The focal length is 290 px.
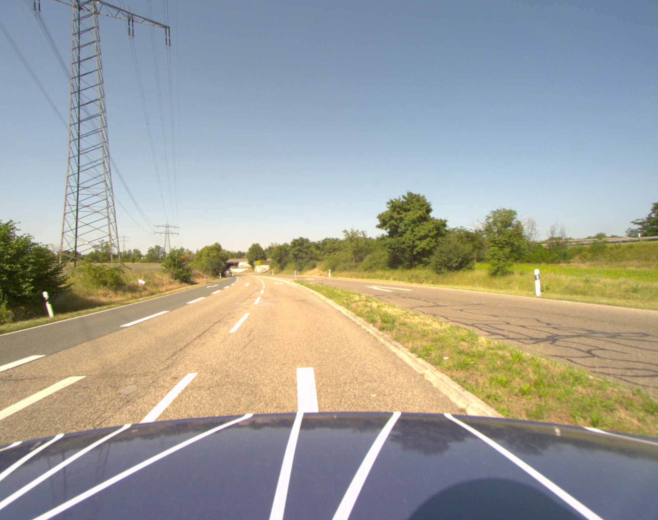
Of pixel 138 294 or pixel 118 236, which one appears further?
pixel 118 236

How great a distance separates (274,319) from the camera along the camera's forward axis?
9.47m

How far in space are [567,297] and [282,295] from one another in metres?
13.9

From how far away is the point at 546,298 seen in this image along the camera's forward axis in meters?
13.2

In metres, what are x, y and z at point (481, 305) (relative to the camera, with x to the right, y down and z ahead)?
(5.87, 1.80, 11.88)

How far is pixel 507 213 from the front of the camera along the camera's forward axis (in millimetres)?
19711

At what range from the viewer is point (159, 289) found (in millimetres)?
23663

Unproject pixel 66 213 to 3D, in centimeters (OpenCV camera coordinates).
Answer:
(-3670, -647, 3678)

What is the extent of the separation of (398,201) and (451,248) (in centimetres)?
872

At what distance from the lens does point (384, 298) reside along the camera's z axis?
48.7ft

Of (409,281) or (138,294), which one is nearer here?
(138,294)

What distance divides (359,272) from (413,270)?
38.7 feet

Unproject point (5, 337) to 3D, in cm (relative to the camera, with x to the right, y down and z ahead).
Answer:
(-950, 226, 743)

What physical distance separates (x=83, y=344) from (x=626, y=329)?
12996 mm

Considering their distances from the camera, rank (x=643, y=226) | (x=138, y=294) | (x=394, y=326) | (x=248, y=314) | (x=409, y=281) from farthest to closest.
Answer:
(x=643, y=226) → (x=409, y=281) → (x=138, y=294) → (x=248, y=314) → (x=394, y=326)

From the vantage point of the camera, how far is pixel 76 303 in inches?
543

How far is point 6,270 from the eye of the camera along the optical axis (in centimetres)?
1011

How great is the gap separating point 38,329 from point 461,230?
222 ft

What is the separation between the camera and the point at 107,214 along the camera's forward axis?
39.0 metres

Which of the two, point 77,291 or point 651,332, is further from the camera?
point 77,291

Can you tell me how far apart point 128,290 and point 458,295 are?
73.1ft

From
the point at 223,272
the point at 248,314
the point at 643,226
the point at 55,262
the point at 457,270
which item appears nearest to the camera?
the point at 248,314

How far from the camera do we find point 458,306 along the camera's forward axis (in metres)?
11.6
